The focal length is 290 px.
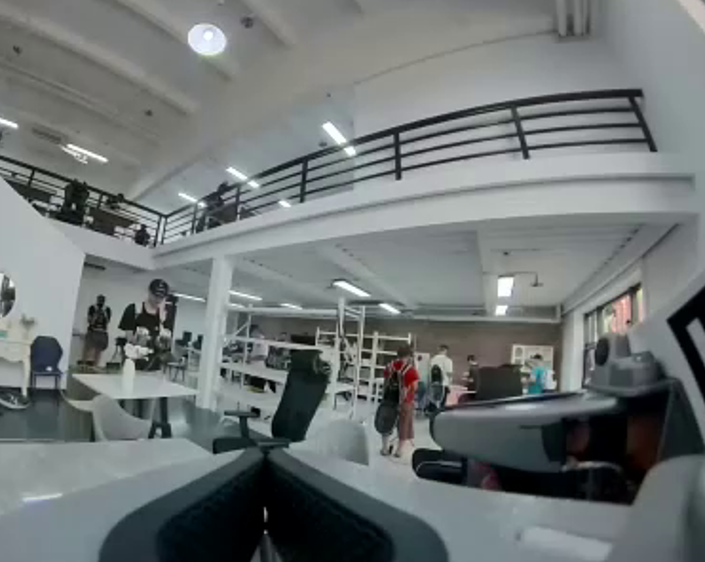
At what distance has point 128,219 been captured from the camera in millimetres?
4776

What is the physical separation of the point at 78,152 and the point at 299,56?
6.190m

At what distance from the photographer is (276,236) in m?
3.628

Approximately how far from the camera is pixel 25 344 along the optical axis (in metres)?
1.820

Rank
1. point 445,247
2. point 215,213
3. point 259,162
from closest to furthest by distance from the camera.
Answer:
1. point 445,247
2. point 215,213
3. point 259,162

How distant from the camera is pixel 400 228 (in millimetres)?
2966

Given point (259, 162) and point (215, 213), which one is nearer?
point (215, 213)

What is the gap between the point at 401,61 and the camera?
12.277 feet

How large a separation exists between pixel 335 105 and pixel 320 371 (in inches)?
223.92

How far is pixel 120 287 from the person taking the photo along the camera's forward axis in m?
5.073

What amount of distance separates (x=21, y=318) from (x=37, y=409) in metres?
1.198

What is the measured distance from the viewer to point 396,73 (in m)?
3.794

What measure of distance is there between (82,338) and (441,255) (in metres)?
7.169

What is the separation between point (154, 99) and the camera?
489.9cm

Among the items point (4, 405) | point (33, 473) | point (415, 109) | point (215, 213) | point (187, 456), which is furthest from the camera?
point (215, 213)

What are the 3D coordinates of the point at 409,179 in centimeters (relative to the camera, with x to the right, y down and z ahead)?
(58.8, -100.5, 290.7)

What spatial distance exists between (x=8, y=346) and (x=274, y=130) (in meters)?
6.338

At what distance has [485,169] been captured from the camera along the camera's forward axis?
8.604 ft

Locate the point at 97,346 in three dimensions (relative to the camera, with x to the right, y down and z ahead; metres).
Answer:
(-5.286, 1.342, 4.370)

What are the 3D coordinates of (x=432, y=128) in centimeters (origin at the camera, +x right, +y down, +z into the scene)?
(100.6, -179.6, 334.9)

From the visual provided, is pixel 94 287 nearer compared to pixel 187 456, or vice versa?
pixel 187 456

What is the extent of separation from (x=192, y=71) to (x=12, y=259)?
5066 millimetres

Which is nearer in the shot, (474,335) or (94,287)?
(94,287)
